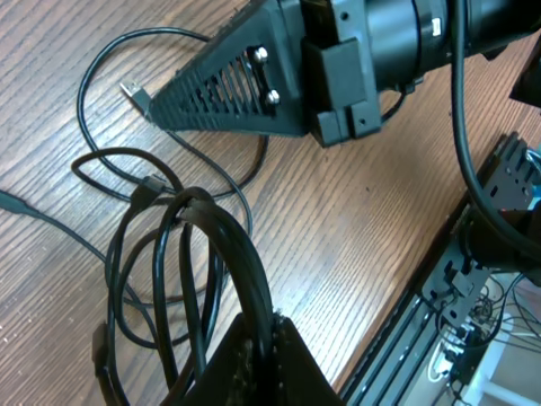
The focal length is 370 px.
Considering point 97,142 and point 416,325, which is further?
point 416,325

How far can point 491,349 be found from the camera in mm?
1434

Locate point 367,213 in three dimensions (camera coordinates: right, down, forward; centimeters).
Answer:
(10.4, 1.1, 39.1)

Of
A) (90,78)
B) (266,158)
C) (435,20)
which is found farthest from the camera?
(266,158)

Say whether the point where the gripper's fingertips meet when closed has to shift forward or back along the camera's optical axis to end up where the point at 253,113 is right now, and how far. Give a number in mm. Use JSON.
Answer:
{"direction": "forward", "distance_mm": 91}

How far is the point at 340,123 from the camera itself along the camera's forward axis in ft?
0.541

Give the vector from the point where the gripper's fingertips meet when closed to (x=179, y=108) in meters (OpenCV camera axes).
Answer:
(-0.045, -0.081, 0.089)

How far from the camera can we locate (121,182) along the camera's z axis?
0.310m

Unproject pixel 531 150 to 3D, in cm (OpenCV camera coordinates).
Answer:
(32.4, -6.5, 45.1)

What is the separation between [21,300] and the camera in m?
0.280

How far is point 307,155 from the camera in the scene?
37.1cm

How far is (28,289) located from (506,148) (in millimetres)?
518

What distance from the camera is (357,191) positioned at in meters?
0.388

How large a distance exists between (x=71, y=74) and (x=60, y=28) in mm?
39

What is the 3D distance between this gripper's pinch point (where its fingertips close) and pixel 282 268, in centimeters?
26.1

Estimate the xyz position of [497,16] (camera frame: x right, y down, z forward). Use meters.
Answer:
(0.109, -0.089, 0.174)

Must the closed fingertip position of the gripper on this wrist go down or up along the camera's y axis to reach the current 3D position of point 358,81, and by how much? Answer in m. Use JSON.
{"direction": "up", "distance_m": 0.085}

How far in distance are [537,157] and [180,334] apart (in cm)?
46.3

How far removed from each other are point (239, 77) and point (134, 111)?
0.572 ft

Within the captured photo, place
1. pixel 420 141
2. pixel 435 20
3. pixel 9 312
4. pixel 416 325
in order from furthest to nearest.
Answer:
1. pixel 420 141
2. pixel 416 325
3. pixel 9 312
4. pixel 435 20

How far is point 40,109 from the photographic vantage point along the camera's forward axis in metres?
0.292

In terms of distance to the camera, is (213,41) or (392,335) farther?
(392,335)

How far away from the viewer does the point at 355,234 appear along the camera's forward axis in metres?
0.385

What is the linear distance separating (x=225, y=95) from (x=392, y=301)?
308 mm

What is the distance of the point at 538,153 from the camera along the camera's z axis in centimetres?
45.5

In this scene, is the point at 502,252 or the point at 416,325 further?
the point at 416,325

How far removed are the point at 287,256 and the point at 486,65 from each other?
0.360 m
